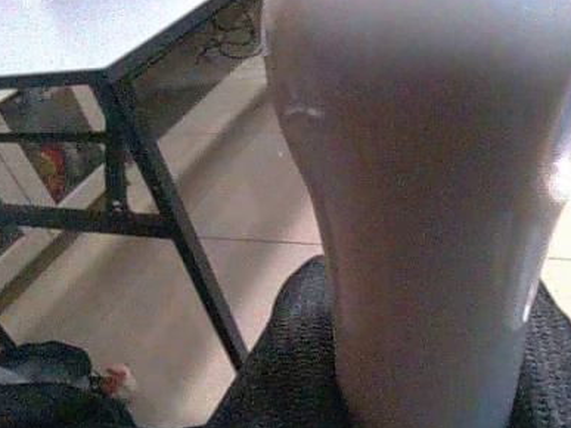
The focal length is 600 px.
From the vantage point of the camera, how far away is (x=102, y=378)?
3.500 feet

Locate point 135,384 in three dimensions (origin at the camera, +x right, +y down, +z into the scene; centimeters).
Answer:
(-27.0, 31.1, 110.9)

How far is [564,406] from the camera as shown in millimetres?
59

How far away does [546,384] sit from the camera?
0.06 metres

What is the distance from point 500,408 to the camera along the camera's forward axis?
0.06m

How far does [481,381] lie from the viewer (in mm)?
55

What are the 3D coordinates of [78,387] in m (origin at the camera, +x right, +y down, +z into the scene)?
(-0.305, 0.259, 0.918)

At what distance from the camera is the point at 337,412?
0.204 feet

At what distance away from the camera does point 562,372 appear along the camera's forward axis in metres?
0.06

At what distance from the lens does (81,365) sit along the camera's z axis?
3.387ft

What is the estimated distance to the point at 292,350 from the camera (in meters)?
0.07
